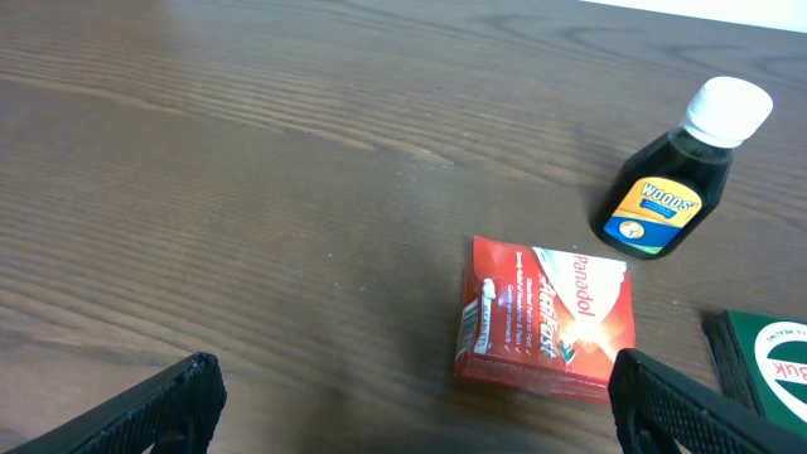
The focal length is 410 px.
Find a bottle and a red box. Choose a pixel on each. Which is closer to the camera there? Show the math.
Bottle: at (665, 193), depth ~ 22.1 cm
Red box: at (547, 314), depth ~ 19.8 cm
Compare the depths: 19.8 < 22.1
Closer to the camera: red box
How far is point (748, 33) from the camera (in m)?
0.470
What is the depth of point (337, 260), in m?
0.252
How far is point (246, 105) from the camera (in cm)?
34.4
